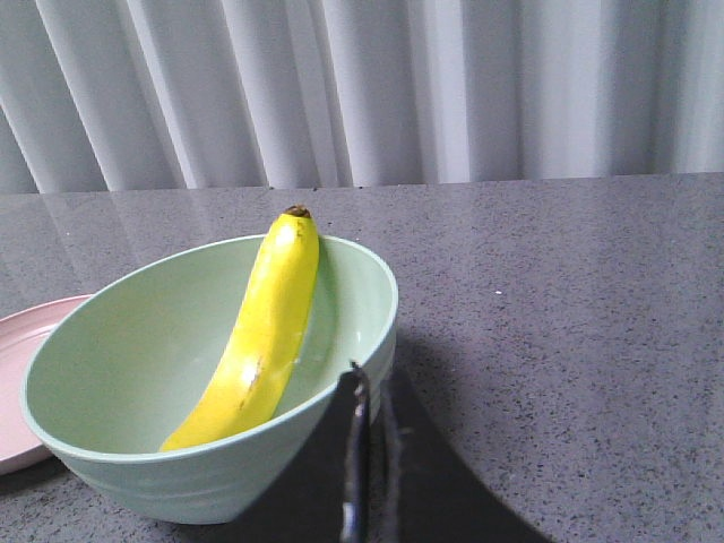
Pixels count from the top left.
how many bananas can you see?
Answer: just one
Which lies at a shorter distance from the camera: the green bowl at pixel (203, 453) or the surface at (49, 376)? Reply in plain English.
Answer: Checking the green bowl at pixel (203, 453) against the surface at (49, 376), the one with less depth is the green bowl at pixel (203, 453).
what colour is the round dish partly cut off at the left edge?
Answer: it's light pink.
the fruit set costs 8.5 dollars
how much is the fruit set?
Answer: 8.5 dollars
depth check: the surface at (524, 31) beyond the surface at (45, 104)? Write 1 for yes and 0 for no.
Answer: 0
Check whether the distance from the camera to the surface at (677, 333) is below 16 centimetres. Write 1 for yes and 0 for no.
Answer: 0
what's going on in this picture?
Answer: a toy-looking banana sits in a pale green bowl on a dark speckled surface, with part of a pink dish to the left and a dark gripper at the bottom.
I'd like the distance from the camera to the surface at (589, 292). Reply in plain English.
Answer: In camera coordinates, the surface at (589, 292) has a depth of 44.0 centimetres.
